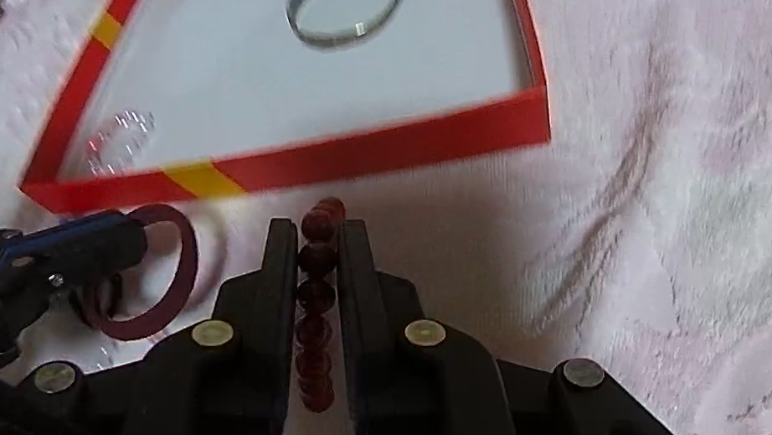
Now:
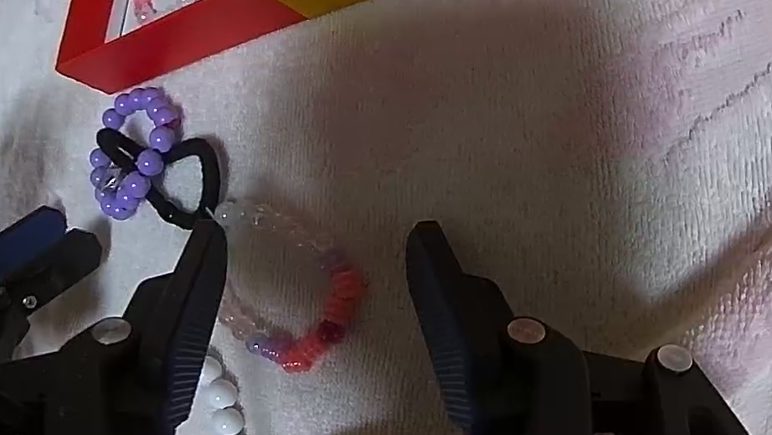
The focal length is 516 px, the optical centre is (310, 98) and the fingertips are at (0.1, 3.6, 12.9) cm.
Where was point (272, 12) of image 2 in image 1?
[177, 190]
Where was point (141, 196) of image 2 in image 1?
[64, 298]
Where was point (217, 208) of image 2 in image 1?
[115, 320]
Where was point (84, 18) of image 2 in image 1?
[46, 152]
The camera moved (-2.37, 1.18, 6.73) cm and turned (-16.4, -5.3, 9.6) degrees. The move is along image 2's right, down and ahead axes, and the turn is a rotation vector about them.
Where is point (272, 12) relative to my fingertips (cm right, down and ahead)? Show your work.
Match in image 1: (177, 190)
Lens distortion: too large to triangulate
Depth ~ 16.2 cm
Right of the camera = (x - centre x) * depth / focal length = (272 - 310) * 16.2 / 516 = -1.2 cm
Down from the camera = (y - centre y) * depth / focal length = (12 - 98) * 16.2 / 516 = -2.7 cm
Offset = (right, down, depth) - fingertips = (-1.2, -2.7, 16.2) - (0.1, 3.6, 12.9) = (-1.3, -6.3, 3.3) cm
Between the fingers? no
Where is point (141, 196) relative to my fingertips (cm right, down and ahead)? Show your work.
Match in image 1: (64, 298)
Lens distortion: too large to triangulate
Depth ~ 18.0 cm
Right of the camera ~ -6.2 cm
Down from the camera ~ 3.6 cm
Offset = (right, down, depth) - fingertips = (-6.2, 3.6, 18.0) - (0.1, 3.6, 12.9) = (-6.3, 0.0, 5.1) cm
Between the fingers? no
